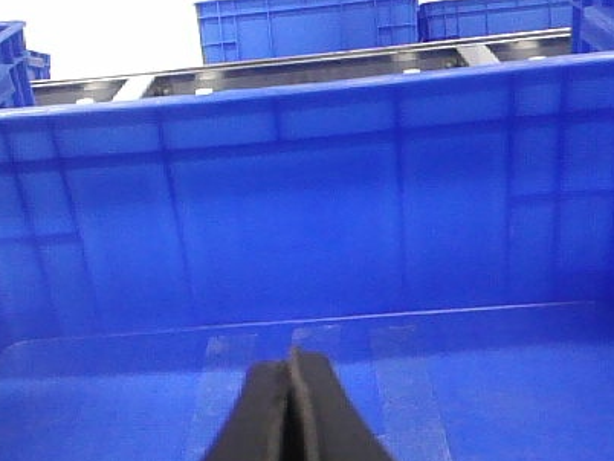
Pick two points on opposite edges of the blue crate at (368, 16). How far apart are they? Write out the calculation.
True span ~ 42.8 cm
Opposite edges: (200, 34), (416, 11)
Apparent span = sqrt((416 - 200)**2 + (34 - 11)**2) = 217 px
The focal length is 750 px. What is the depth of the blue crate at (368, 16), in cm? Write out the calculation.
Distance = focal length * true span / apparent span = 750 * 42.8 / 217 = 147.9 cm
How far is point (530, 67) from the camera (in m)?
0.423
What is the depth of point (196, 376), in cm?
46.4
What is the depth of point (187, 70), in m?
1.137
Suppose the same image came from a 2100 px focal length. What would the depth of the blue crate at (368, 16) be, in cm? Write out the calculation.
Distance = focal length * true span / apparent span = 2100 * 42.8 / 217 = 414.2 cm
